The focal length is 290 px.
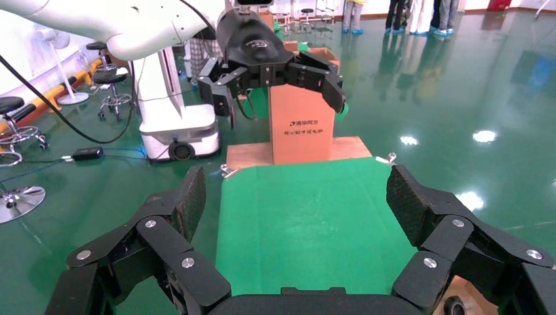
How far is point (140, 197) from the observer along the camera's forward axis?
1726 mm

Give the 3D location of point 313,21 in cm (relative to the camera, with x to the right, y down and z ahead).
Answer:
(59.7, -250.7, 512.5)

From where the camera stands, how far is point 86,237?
1.484 m

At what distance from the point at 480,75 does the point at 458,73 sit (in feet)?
0.677

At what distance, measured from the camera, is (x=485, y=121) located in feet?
7.117

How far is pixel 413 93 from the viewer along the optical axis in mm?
2649

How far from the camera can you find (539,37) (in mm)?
3997

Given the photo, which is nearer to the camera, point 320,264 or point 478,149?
point 320,264

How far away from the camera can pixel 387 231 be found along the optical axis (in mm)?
689

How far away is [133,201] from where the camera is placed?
1.705m

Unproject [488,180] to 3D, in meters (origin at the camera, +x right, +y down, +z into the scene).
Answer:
(1.191, 0.111, 1.615)

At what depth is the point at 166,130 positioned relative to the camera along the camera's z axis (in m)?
1.880

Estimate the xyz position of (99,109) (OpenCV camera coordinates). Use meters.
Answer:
(-1.761, -0.504, 2.778)

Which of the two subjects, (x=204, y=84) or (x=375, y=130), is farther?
(x=375, y=130)

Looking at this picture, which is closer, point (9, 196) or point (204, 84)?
point (204, 84)

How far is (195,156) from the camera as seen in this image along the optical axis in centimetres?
204.4

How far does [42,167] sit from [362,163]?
7.405ft

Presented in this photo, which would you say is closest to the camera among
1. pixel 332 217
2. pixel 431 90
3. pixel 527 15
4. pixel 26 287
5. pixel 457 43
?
pixel 332 217

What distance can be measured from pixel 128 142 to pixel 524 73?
12.819 feet

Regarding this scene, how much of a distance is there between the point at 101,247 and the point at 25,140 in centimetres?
306.4

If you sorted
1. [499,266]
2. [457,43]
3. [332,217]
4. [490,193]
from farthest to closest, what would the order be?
[457,43] → [490,193] → [332,217] → [499,266]

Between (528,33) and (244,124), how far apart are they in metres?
4.696

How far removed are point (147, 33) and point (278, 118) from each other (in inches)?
42.68
